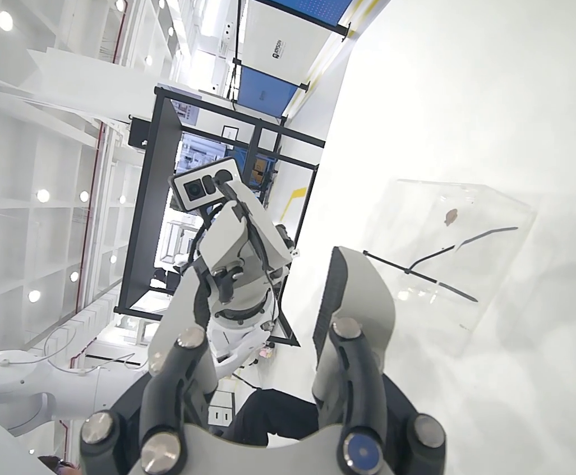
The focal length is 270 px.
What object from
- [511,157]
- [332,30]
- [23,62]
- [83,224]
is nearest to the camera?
[511,157]

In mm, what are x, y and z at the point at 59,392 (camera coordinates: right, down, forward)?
(-363, 246, 404)

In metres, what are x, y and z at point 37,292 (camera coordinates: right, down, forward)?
(-2.944, 0.641, 3.038)

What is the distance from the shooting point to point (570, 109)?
163mm

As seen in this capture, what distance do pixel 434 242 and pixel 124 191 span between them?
429.7 centimetres

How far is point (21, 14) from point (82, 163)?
5.176 ft

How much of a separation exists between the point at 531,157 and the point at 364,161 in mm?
239

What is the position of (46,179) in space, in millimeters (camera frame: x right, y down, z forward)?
(-2652, -642, 2876)

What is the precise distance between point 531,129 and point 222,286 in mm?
236

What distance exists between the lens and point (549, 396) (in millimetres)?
138

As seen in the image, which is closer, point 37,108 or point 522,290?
point 522,290

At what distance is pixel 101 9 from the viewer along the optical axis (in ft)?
8.94

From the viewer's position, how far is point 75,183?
3.21 m

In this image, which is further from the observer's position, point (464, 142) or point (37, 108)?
point (37, 108)

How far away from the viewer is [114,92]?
2.19 m

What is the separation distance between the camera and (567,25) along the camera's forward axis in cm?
17.1

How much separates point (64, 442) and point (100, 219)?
2794 millimetres

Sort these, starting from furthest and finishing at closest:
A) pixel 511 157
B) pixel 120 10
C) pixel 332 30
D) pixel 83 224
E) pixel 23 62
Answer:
pixel 83 224 → pixel 120 10 → pixel 23 62 → pixel 332 30 → pixel 511 157

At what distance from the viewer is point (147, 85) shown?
7.274 feet

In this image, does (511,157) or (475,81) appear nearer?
(511,157)

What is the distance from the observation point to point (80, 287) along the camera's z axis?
350.4 centimetres

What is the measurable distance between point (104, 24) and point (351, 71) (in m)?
3.62

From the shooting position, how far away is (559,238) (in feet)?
0.51
